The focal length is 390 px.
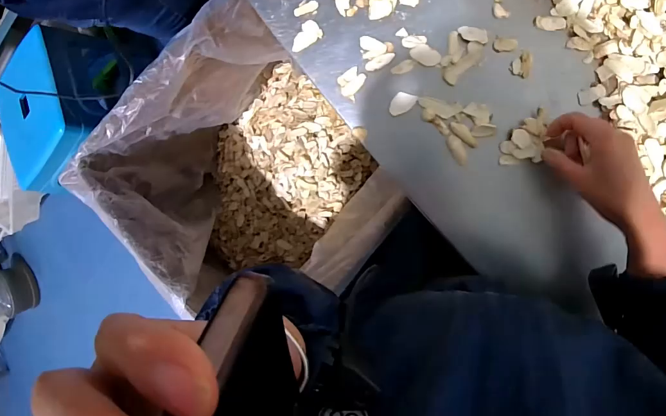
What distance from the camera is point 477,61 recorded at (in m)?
0.372

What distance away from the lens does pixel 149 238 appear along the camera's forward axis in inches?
21.64

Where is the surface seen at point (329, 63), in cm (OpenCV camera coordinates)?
(-0.8, -15.0, 39.5)

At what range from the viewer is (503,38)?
0.366 m

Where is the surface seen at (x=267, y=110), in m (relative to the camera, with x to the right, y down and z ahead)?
(-0.151, -0.209, 0.849)

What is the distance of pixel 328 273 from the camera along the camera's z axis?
0.548 metres

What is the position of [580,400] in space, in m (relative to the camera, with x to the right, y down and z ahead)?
(0.137, 0.126, 0.184)

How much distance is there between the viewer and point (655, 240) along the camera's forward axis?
25.1 centimetres

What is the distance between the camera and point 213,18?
558 millimetres

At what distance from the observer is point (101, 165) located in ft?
2.176

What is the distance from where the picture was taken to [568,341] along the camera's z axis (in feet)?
0.746

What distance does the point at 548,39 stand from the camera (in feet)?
1.169
